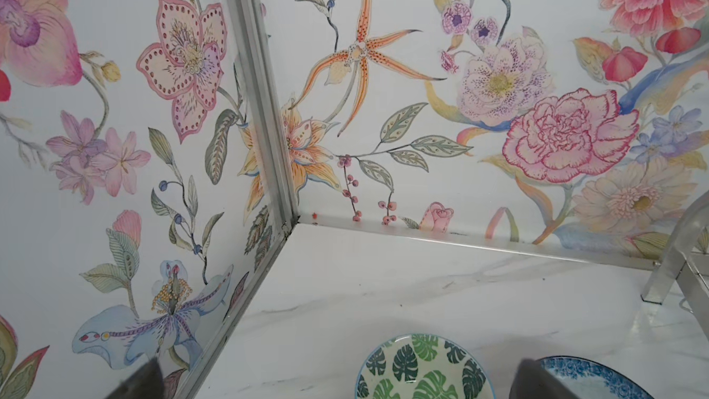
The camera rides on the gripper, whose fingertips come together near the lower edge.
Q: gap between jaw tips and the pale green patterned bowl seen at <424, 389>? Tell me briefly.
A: 31.1 cm from the fingertips.
